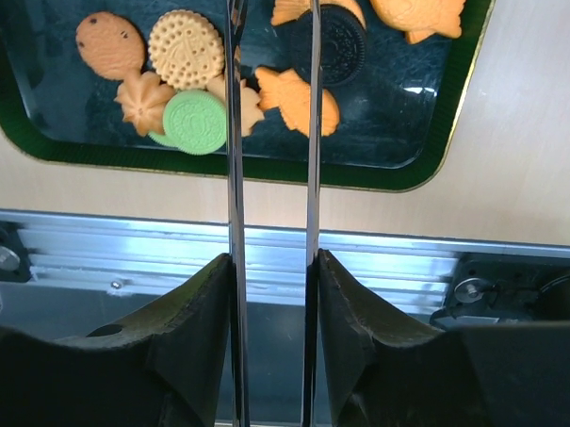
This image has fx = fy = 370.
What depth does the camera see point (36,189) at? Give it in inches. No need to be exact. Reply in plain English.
Point (36,189) is at a depth of 12 inches.
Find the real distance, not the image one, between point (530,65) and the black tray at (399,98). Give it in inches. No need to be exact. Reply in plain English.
The direct distance between point (530,65) and the black tray at (399,98) works out to 3 inches.
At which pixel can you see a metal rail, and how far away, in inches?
(381,254), 13 inches
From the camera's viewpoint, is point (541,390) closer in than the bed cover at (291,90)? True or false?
I don't see any bed cover in this image.
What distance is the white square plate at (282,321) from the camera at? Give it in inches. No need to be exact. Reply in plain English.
I don't see a white square plate.
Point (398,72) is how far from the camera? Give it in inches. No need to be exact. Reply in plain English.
The camera depth at point (398,72) is 9 inches.
